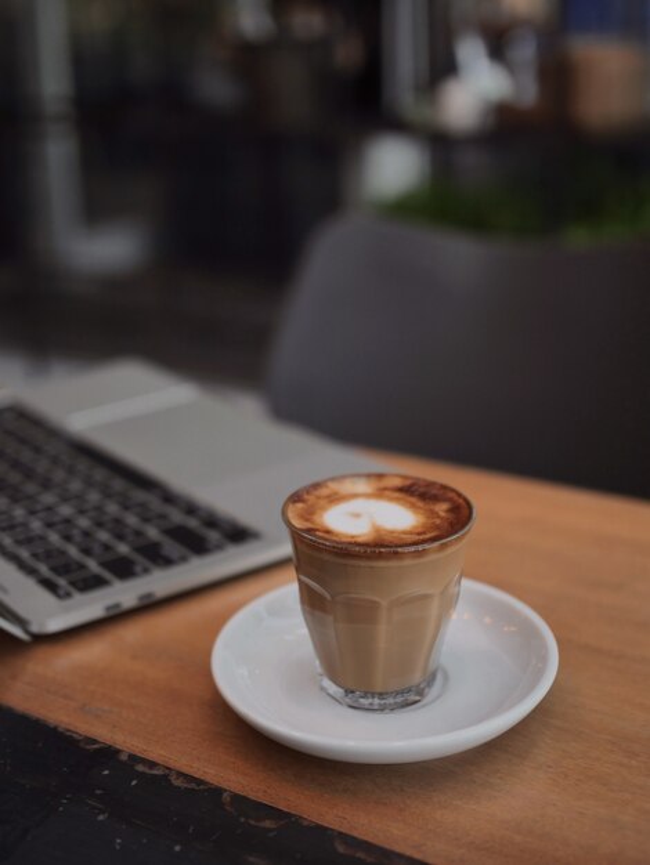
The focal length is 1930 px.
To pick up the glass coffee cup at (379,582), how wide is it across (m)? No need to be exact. ~0.07 meters.
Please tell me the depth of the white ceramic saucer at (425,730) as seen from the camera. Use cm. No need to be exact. ~79 centimeters.
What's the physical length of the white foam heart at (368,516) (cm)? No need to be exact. ~4 centimeters.
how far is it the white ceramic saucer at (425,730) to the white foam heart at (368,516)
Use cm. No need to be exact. ~9 centimeters.
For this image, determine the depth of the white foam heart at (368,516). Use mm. ~815 millimeters.
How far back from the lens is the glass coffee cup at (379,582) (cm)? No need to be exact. ~79 centimeters.
